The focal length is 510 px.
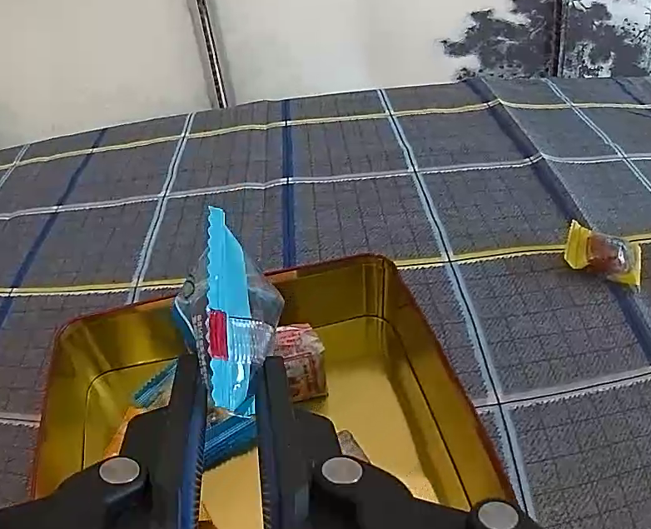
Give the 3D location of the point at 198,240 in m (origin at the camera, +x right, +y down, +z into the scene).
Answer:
(-0.091, -0.017, 0.362)

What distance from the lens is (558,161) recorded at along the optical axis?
0.407 m

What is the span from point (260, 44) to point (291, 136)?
0.798ft

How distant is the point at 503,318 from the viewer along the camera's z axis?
0.288 meters

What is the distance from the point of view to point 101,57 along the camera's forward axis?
61.9cm

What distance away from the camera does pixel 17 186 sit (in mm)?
457

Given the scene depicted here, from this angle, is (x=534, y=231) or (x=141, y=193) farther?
(x=141, y=193)

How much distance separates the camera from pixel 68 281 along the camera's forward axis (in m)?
0.336

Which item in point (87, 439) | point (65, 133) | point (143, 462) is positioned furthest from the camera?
point (65, 133)

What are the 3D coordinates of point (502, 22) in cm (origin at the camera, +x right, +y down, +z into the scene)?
(26.0, -32.7, 63.1)

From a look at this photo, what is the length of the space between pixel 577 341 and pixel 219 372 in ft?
0.772

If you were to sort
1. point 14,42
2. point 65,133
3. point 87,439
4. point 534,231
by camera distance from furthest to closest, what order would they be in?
point 65,133
point 14,42
point 534,231
point 87,439

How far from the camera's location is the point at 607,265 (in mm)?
293

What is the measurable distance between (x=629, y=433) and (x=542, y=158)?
25.1 centimetres

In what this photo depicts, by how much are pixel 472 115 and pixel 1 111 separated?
668mm

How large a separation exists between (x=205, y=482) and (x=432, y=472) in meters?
0.106

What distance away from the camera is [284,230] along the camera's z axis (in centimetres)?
36.4

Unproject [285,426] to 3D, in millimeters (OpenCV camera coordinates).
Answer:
(-7, 29, 90)

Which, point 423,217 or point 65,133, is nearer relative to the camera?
point 423,217

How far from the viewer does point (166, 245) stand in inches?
14.24

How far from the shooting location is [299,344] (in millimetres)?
241

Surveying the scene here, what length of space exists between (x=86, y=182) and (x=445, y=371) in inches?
15.02
